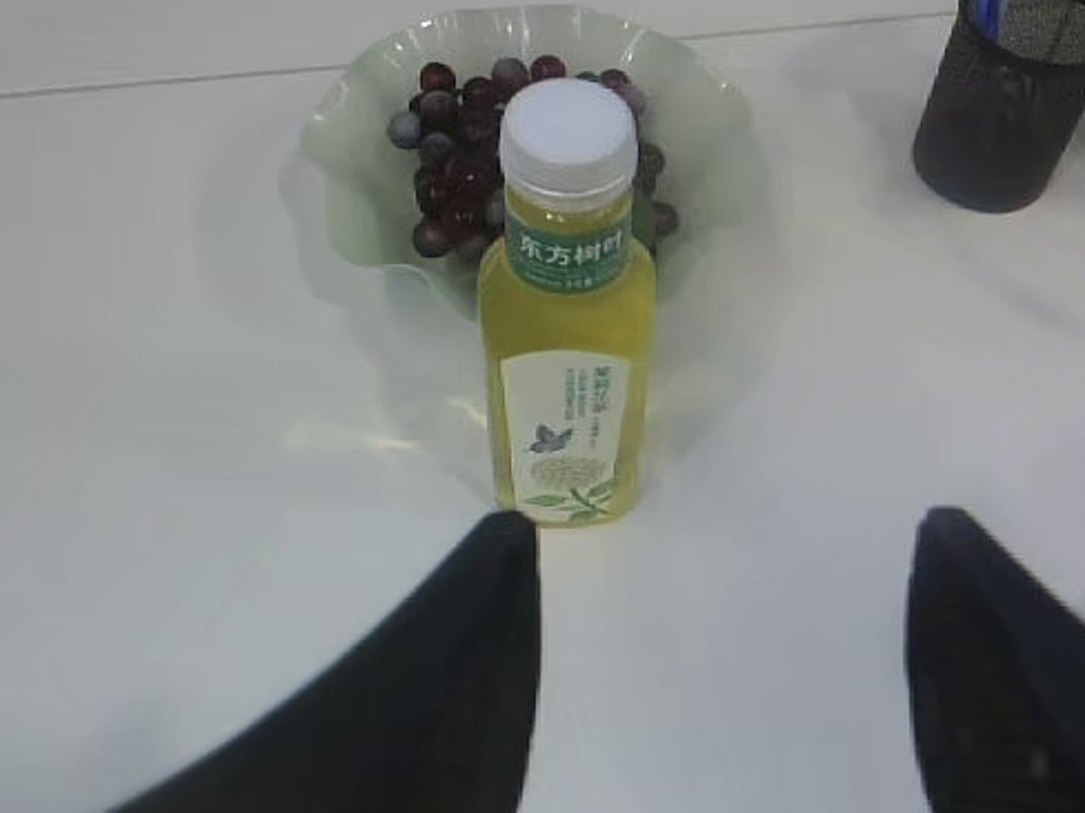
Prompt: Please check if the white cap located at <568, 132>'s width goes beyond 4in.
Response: no

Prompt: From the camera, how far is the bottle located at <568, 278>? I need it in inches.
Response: 13.7in

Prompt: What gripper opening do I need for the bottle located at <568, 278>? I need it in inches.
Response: 2.3in

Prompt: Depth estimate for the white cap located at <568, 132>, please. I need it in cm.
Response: 32.0cm

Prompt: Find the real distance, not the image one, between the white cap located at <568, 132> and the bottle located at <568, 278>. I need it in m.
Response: 0.052m

